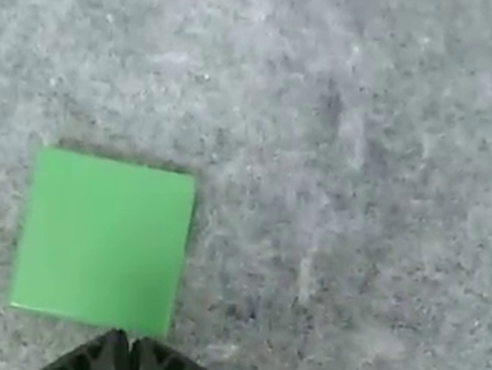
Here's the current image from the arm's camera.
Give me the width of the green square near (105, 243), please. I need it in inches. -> Just about 1.4 in.
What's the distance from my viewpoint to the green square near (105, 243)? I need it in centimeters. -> About 15.0 cm.
